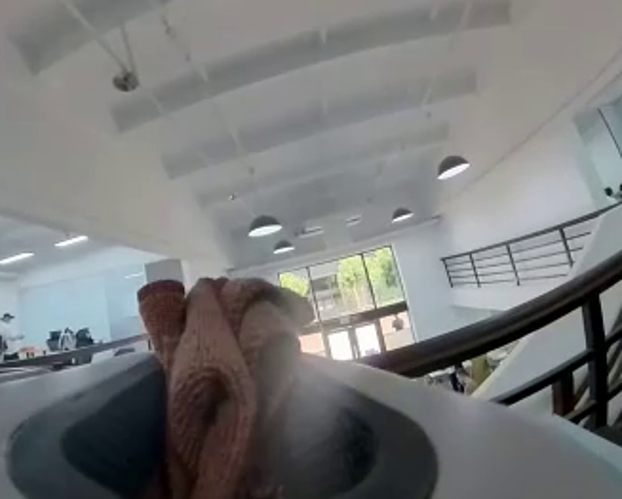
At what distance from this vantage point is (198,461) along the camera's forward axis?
0.234ft

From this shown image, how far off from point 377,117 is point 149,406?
16.706 feet

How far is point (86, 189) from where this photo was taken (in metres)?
2.35

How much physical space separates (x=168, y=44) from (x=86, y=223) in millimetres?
2072

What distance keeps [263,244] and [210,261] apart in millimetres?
1643

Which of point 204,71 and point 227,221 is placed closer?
point 204,71

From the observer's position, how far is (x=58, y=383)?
5.3 cm

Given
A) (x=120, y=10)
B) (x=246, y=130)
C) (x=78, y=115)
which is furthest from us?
(x=246, y=130)

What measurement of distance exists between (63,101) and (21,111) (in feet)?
2.01

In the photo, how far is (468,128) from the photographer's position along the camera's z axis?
4.98m

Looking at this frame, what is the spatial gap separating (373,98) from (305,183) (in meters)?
2.18

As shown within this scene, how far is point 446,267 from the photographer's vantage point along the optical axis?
23.374 ft

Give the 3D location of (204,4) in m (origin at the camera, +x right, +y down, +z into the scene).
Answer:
(-0.820, -2.200, 1.889)

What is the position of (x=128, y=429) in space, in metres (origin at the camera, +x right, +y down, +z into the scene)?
(-0.046, 0.052, 0.063)

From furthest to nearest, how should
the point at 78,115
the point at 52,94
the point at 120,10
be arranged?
1. the point at 78,115
2. the point at 52,94
3. the point at 120,10

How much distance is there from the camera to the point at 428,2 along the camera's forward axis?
271.4 cm

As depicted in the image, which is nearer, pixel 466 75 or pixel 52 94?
pixel 52 94

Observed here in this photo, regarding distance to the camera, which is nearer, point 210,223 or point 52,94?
point 52,94

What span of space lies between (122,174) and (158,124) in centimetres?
83.3

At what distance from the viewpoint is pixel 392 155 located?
5.49m

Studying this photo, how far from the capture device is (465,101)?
184.62 inches

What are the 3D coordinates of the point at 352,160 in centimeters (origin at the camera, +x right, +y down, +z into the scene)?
(83.8, -164.7, 541.3)

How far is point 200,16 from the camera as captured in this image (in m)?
2.00
